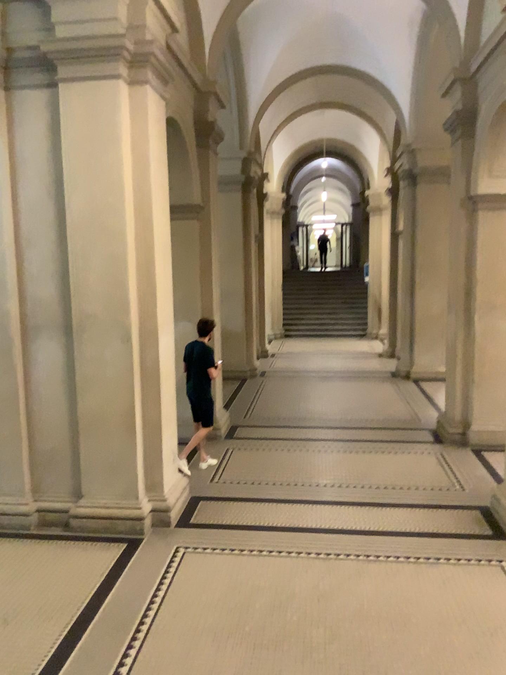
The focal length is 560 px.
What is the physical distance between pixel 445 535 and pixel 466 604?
104cm

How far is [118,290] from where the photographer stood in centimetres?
489

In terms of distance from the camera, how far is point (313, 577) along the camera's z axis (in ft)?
14.1

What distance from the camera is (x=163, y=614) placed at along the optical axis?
3.84m

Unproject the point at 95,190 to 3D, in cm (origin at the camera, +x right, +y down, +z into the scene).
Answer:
(-138, -126, 483)

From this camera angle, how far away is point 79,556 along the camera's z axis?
15.3ft

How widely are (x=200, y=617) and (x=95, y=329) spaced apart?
8.08 ft

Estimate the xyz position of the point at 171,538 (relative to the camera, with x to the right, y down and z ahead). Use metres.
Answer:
(-0.73, 1.77, 4.90)

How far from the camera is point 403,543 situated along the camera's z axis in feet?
15.8

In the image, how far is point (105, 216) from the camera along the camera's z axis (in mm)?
4836

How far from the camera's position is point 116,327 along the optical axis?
4.91 metres

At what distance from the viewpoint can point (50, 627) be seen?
372 centimetres

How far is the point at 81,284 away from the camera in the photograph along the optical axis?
484 cm

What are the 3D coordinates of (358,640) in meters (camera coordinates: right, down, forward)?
(0.66, 1.93, 3.55)
